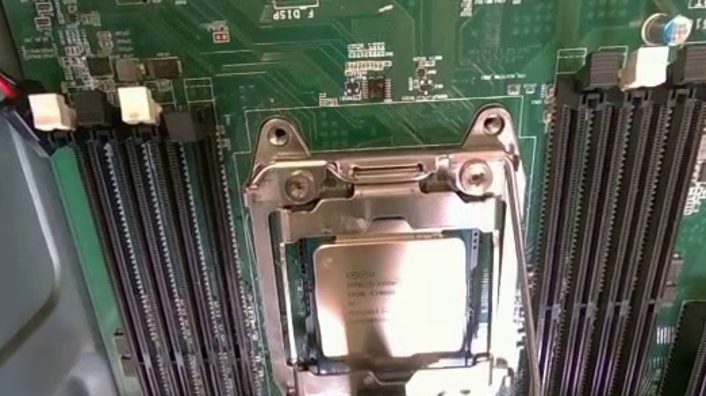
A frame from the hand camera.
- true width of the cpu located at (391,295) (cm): 4
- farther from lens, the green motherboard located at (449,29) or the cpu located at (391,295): cpu
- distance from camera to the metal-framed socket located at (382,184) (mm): 142
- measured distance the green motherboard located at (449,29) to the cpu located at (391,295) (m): 0.07
